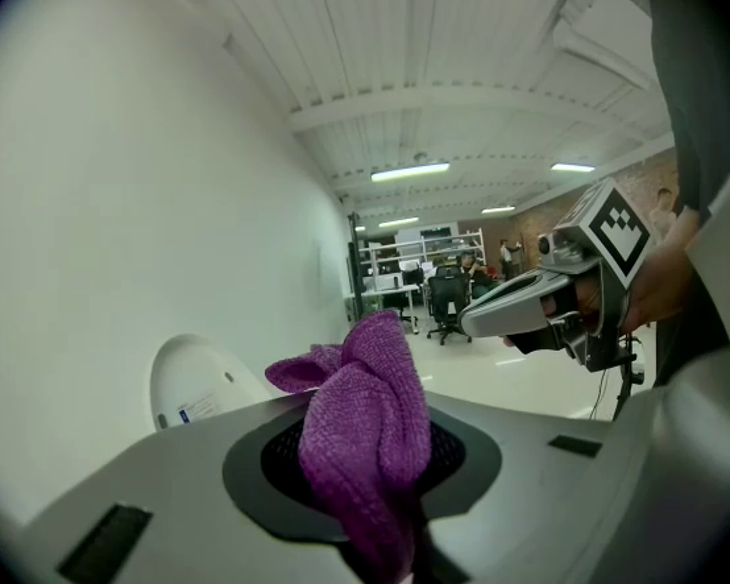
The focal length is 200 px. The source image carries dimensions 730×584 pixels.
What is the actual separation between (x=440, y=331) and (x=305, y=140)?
3.22 metres

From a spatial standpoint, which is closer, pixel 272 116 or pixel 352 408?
pixel 352 408

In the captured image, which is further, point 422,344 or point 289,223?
point 422,344

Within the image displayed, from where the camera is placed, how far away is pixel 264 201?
1231 mm

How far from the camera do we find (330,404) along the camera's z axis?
0.06m

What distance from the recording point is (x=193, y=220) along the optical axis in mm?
630

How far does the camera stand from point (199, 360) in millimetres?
470

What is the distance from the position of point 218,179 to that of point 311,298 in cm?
129.3

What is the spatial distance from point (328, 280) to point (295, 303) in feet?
3.53

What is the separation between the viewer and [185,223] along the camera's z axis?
58.6 centimetres

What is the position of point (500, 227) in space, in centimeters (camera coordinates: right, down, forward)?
(342.3, -162.5, 434.3)

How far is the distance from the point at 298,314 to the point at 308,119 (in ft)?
6.47

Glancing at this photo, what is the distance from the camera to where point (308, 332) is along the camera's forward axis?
1.68m

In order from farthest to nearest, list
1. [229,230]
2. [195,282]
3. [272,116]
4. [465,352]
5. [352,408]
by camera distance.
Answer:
[465,352]
[272,116]
[229,230]
[195,282]
[352,408]

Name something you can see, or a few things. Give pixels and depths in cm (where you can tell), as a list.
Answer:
- lid (195, 381): 43.0 cm
- cloth (364, 448)

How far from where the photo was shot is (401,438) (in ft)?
0.20

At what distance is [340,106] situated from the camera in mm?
1526

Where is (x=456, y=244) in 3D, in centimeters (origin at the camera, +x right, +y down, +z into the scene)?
(207.4, -107.1, 420.5)
